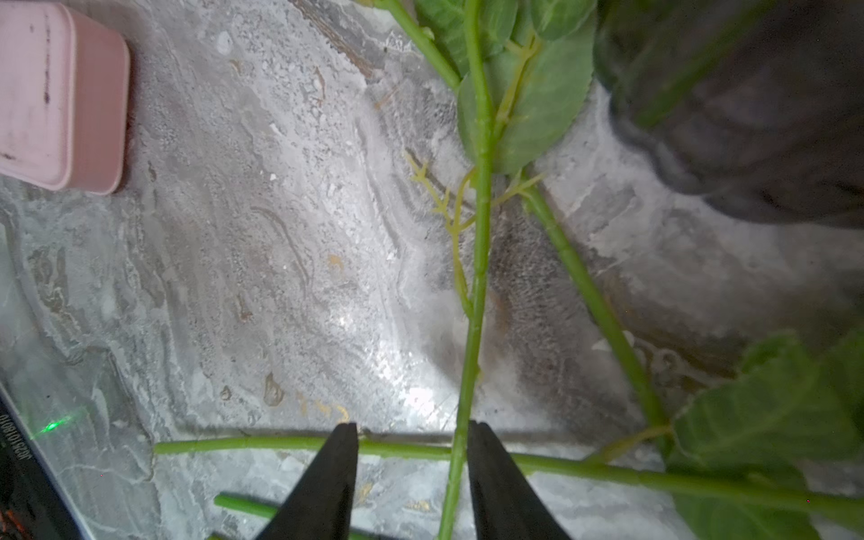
In which direction and by how much should the end effector translate sideways to align with the pink tray at (x=64, y=59)?
Answer: 17.8 cm left
What up/down adjustment of the end effector, in its own frame, centers it on the pink tray at (x=64, y=59)?
Answer: 10.7 cm up
